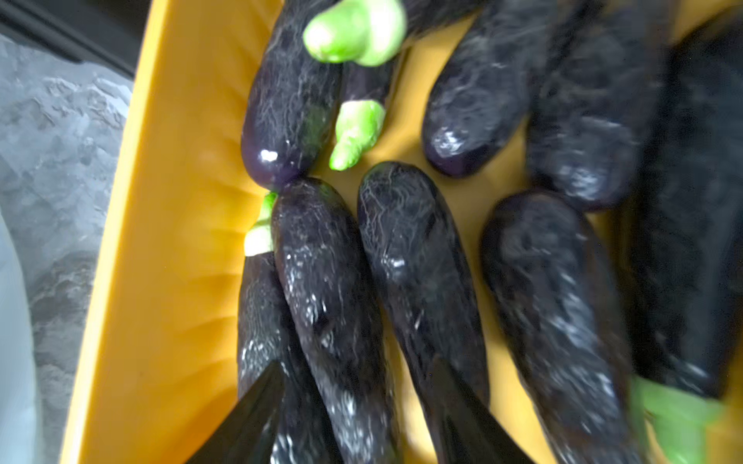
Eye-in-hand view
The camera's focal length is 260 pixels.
[INFO] the dark purple eggplant at (548,273) lateral offset from the fingertips: 7 cm to the right.
[INFO] offset from gripper axis to the yellow tub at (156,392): 8 cm to the left, then 1 cm down.
[INFO] the yellow tub distance from viewpoint: 10 cm.
